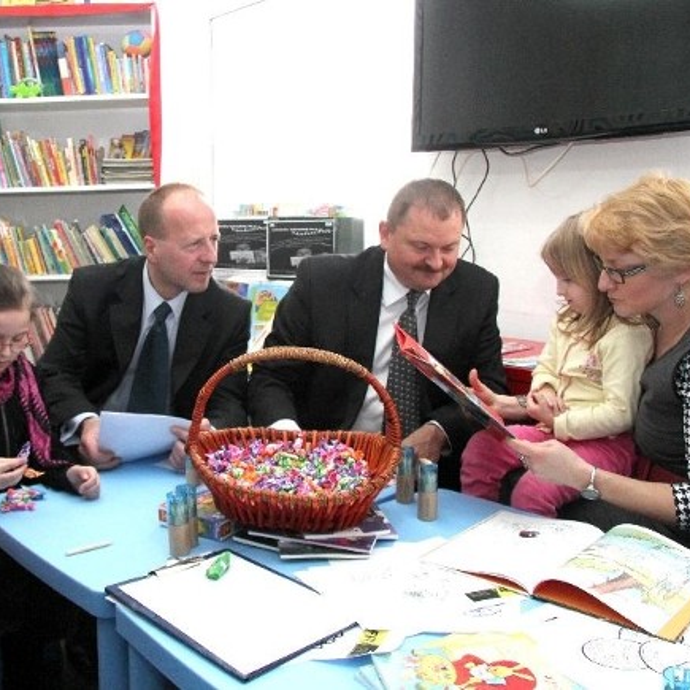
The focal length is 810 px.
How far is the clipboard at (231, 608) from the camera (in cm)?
111.6
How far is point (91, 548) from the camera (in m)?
1.366
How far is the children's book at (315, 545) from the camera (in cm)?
130.5
